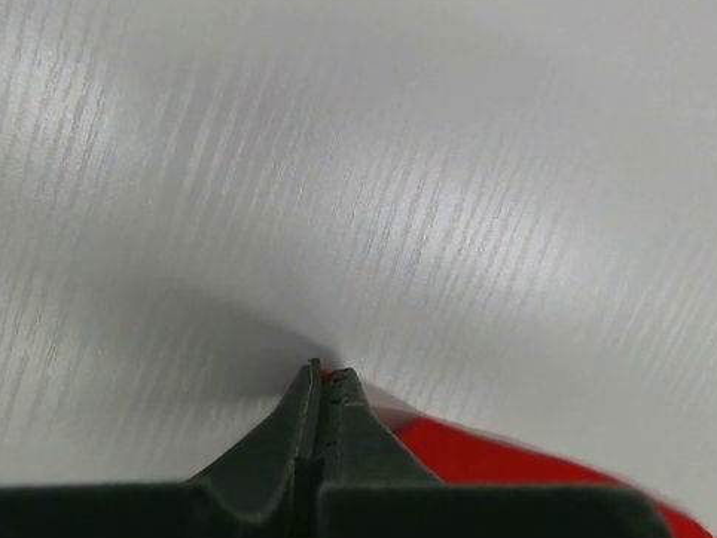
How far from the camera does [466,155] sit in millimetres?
142

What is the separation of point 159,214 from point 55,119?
0.027 metres

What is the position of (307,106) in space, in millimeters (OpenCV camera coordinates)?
(-11, -36, 130)

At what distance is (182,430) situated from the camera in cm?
14.1

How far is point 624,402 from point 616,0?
11.2 centimetres

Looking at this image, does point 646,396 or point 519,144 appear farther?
point 646,396

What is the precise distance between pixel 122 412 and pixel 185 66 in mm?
80

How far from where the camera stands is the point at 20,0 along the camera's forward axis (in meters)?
0.111

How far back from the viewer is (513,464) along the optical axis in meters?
0.170

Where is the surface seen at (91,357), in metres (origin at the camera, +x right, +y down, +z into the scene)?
(-0.061, 0.020, 0.131)

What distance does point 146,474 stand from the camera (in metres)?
0.142

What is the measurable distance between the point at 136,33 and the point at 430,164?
0.069 m

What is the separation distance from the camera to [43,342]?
128 mm

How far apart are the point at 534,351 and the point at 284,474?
0.105 metres

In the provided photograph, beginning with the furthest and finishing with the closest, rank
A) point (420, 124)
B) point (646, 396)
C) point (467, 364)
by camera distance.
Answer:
point (646, 396)
point (467, 364)
point (420, 124)

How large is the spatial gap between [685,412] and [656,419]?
1.1 centimetres

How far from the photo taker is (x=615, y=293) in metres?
0.165

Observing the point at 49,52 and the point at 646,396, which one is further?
the point at 646,396

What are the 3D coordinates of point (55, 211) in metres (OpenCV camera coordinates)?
(-0.063, -0.012, 0.122)

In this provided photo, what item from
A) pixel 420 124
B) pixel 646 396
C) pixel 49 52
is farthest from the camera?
pixel 646 396

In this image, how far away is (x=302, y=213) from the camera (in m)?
0.136

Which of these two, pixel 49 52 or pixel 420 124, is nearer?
pixel 49 52

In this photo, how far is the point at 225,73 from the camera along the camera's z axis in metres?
0.124
